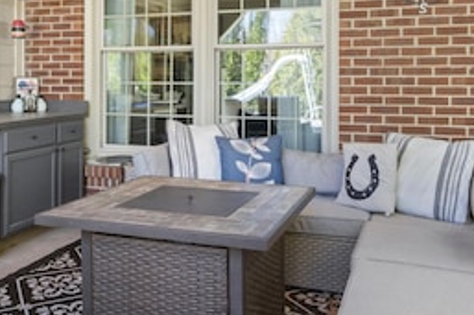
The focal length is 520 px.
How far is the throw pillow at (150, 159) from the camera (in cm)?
356.5
